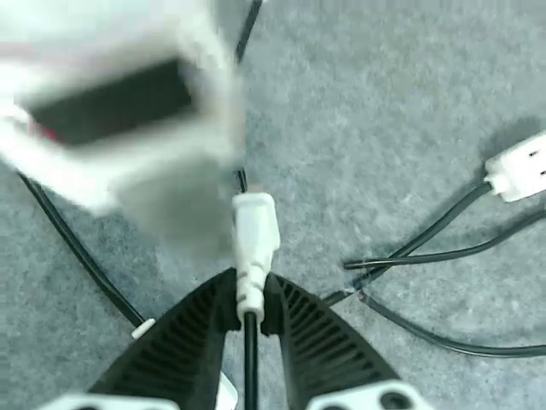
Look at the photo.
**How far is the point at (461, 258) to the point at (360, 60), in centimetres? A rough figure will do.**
13cm

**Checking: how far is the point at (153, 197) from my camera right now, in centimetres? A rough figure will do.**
11cm

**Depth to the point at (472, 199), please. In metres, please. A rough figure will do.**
0.22m

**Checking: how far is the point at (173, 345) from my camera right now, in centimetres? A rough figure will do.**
9cm

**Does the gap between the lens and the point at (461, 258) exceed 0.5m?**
no

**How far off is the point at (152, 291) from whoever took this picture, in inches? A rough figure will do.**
8in

